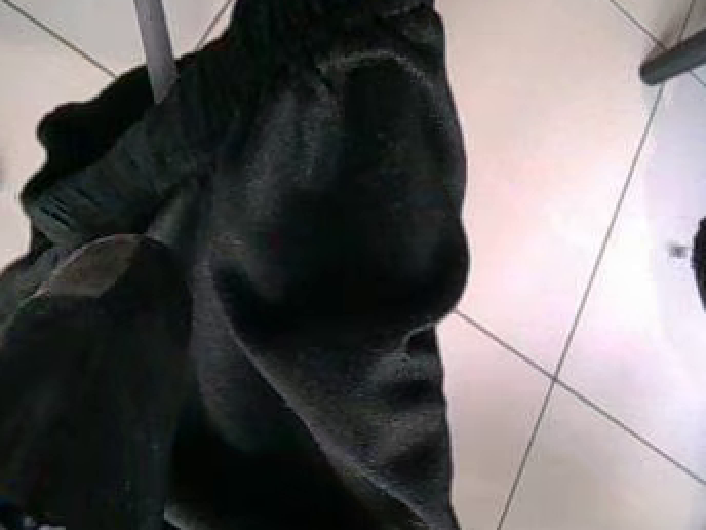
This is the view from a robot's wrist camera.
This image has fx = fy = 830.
Q1. How far off is the spot at pixel <386, 120> from whoever took this picture? I need it in m.
A1. 0.110 metres

Q2. Tell me the distance between the camera and the spot at pixel <308, 81>. I need it in m.
A2. 0.108 metres

Q3. What's the camera's distance to the spot at pixel <329, 72>? I need it in m.
A3. 0.107 metres

Q4. The spot at pixel <602, 331> closer than 0.6 metres to the lens?
A4. No

Q5. What's the depth of the spot at pixel <569, 292> in this frame? I need it in m.
A5. 0.998 metres

